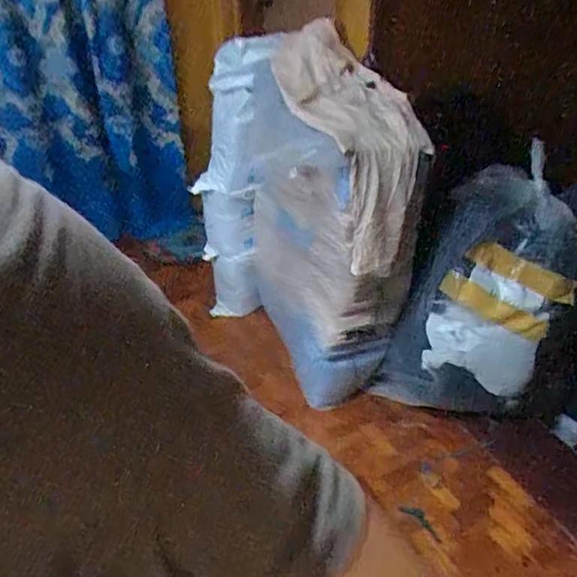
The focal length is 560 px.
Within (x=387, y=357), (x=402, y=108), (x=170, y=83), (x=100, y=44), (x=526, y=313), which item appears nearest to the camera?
(x=402, y=108)

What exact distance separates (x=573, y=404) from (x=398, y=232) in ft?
2.40

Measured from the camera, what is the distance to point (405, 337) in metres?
1.65

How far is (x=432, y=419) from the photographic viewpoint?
172.3 cm

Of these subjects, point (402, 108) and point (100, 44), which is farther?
point (100, 44)

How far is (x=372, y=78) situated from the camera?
138.9cm

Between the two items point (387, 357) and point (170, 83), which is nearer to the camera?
point (387, 357)

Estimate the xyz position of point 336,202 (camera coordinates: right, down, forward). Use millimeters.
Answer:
(119, -212, 1386)

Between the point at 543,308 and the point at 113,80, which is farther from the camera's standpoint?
the point at 113,80

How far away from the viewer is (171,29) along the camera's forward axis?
2190mm

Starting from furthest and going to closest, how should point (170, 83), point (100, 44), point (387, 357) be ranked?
point (170, 83)
point (100, 44)
point (387, 357)

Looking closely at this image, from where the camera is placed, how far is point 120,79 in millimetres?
2080

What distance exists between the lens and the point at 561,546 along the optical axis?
4.489ft

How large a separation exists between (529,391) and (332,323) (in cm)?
60.2

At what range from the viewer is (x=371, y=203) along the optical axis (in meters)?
1.26

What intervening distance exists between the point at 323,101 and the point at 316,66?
89 millimetres

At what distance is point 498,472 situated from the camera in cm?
159.3

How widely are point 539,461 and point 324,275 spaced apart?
2.677ft

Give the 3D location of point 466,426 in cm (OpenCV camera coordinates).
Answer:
(53.3, 41.2, 168.0)

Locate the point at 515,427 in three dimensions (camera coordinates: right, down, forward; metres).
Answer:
(0.666, 0.408, 1.655)

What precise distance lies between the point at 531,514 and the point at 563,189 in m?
0.90

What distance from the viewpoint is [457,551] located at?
145.7cm

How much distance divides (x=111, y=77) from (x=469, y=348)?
1.56m
